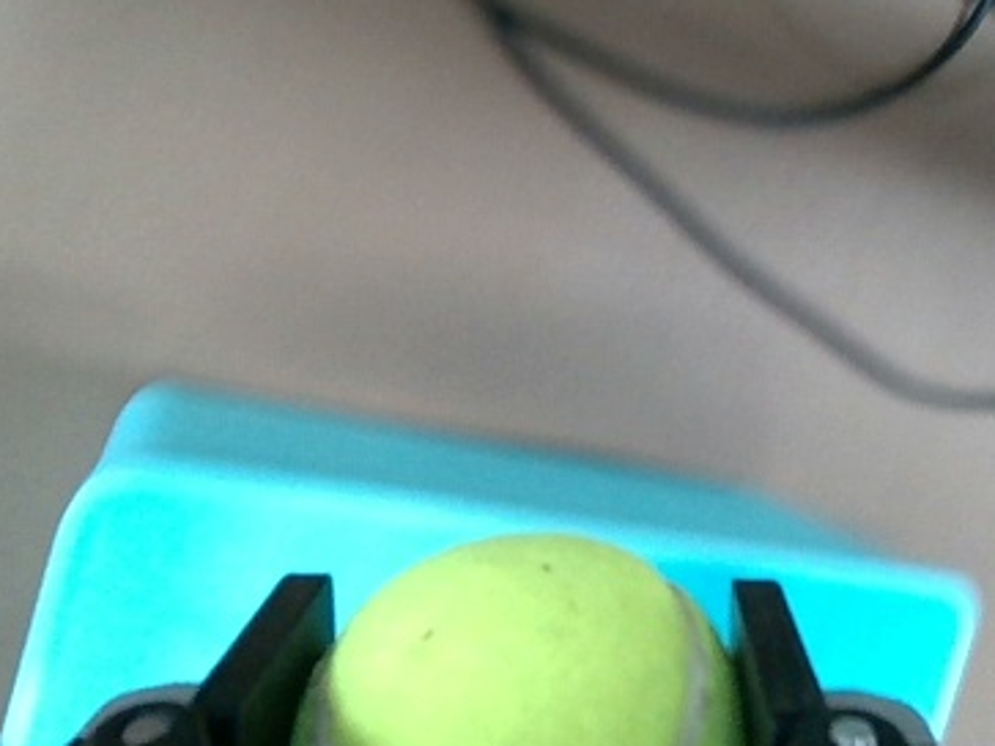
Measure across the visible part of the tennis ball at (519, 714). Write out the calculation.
Physical size ≈ 5.5 cm
Opposite edges: (300, 714), (738, 714)
Size in pixels = 738 − 300 = 438 px
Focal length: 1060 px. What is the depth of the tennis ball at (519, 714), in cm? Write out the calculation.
Distance = focal length × physical size / size in pixels = 1060 × 5.5 / 438 = 13.3 cm
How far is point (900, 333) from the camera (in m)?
0.412
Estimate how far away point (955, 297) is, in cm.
42.2
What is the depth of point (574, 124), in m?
0.345
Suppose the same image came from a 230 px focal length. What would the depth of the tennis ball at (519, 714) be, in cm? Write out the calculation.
Distance = focal length × physical size / size in pixels = 230 × 5.5 / 438 = 2.9 cm
